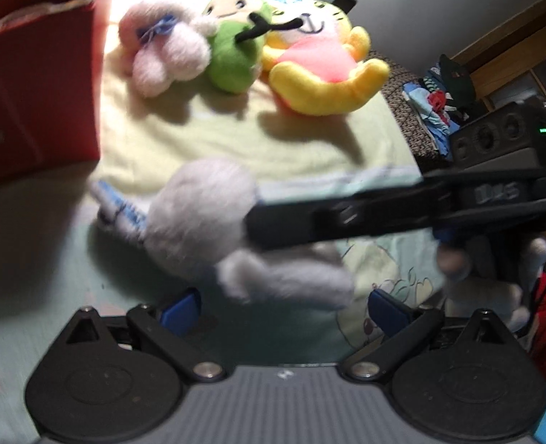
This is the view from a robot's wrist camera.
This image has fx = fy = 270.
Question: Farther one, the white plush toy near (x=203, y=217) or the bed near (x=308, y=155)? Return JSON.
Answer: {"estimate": "bed"}

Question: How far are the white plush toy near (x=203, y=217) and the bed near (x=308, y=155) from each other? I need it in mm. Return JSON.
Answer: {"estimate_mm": 176}

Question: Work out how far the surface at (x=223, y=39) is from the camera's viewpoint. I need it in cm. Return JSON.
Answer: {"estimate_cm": 19.6}

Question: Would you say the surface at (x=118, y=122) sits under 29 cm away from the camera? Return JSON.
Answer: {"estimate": true}

